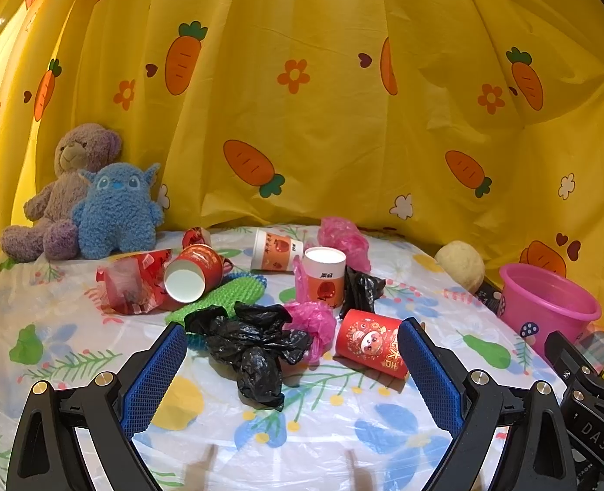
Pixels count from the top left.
Is the red paper cup at column 372, row 344 set back farther from the camera than the yellow carrot-print curtain at column 339, row 126?
A: Yes
B: No
Answer: B: No
From where this photo was taken, how far away is the crumpled black bag at column 259, row 348?
A: 210 mm
B: 137 mm
C: 324 mm
D: 89 mm
Answer: A: 210 mm
How far away does the white-and-orange cup at column 325, row 276 sit from the point where this was shot?
A: 505 mm
B: 320 mm
Answer: B: 320 mm
Check whether the red wrapper at column 135, row 281 lies at a greater depth than the flowered table cover at column 296, row 462.
A: No
B: Yes
Answer: B: Yes
What's the distance between the white-and-orange cup at column 325, row 276 and the flowered table cover at column 296, row 462?
A: 422 mm
B: 212 mm
C: 54 mm
D: 107 mm
Answer: B: 212 mm
How far does the camera sit from the surface at column 275, row 243?
A: 675 mm
B: 427 mm
Answer: B: 427 mm
The surface at column 142, row 203 or the surface at column 289, row 343: which one is nearer the camera?
A: the surface at column 142, row 203
B: the surface at column 289, row 343
Answer: B: the surface at column 289, row 343
Give the range difference of the surface at column 338, row 39 relative to the surface at column 329, row 429.
A: 222 mm
B: 127 mm
Answer: A: 222 mm
